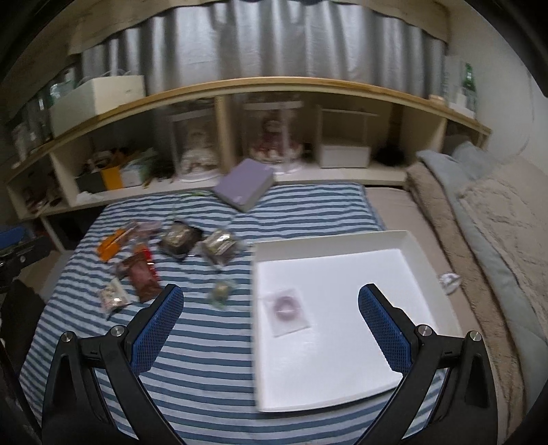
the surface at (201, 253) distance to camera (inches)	15
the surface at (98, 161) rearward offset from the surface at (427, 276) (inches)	11
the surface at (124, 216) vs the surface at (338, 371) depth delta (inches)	10
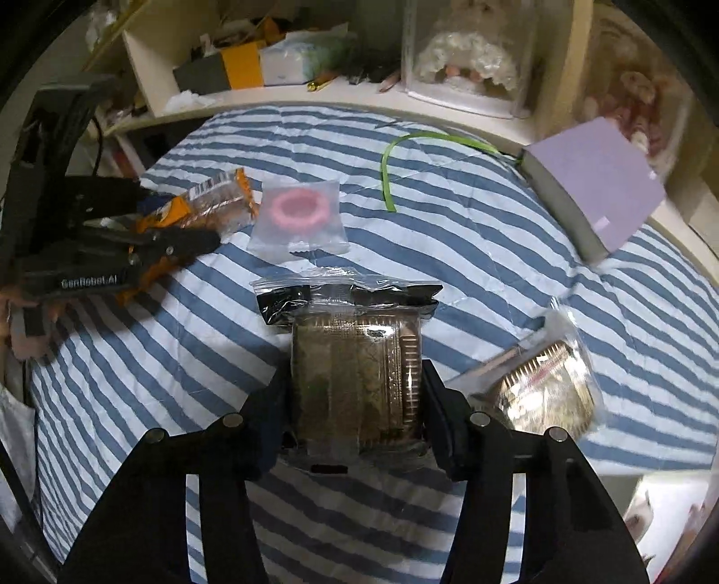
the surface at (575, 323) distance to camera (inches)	5
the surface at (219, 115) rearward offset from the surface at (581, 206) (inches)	6
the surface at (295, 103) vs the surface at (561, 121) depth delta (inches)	4
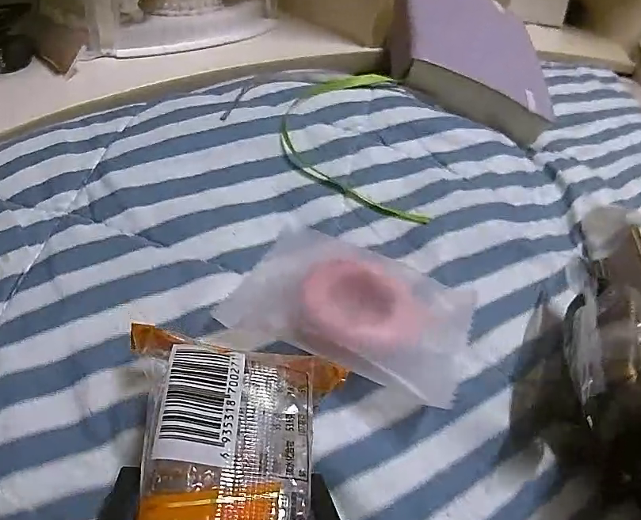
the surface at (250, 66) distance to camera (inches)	10
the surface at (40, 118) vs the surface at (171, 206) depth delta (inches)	1
